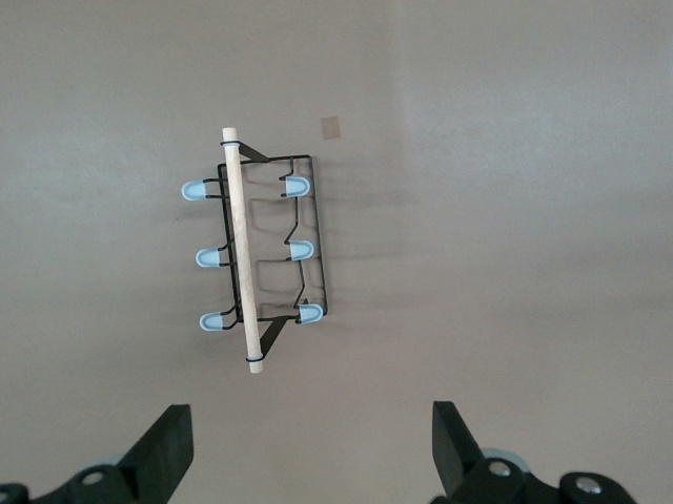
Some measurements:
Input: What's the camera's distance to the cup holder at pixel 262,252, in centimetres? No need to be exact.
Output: 58 cm
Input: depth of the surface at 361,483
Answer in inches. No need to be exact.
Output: 25 in
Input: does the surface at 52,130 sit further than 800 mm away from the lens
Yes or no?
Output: no
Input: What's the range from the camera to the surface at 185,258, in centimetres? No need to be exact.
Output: 59 cm
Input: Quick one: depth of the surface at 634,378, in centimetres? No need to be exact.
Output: 59 cm
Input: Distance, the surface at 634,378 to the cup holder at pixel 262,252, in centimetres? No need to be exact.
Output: 57 cm
